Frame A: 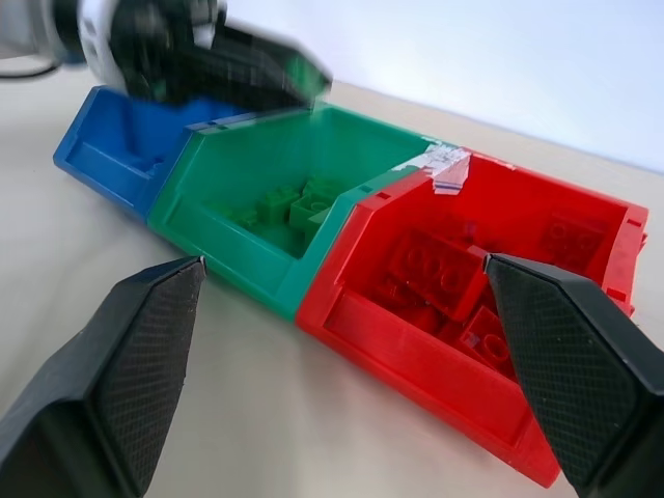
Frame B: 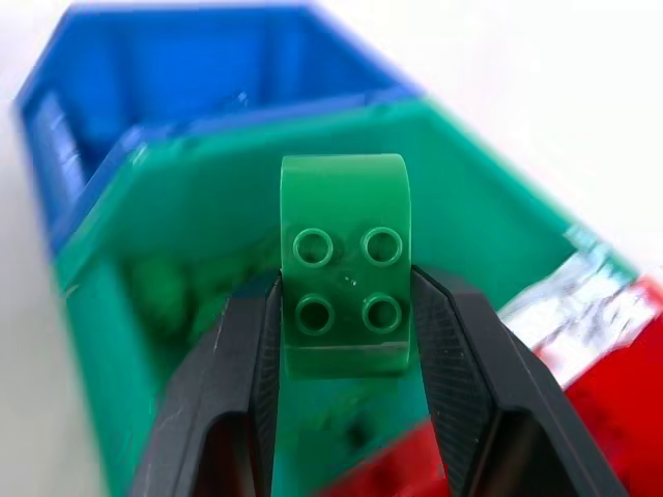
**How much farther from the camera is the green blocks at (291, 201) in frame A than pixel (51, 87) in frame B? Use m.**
0.093 meters

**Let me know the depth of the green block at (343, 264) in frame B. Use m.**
0.094 meters

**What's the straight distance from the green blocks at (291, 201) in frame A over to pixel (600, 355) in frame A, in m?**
0.251 meters

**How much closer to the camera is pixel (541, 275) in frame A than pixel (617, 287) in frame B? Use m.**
0.057 meters

